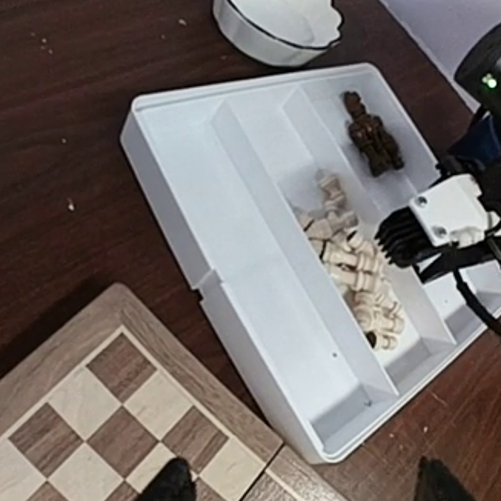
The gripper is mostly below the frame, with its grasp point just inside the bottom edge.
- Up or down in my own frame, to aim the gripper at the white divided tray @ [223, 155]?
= down
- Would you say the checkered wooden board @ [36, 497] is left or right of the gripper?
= left
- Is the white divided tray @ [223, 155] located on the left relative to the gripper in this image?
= Yes
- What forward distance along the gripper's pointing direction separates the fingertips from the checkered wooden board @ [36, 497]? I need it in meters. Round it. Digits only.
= 0.07
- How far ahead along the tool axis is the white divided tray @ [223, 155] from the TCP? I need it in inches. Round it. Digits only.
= 13
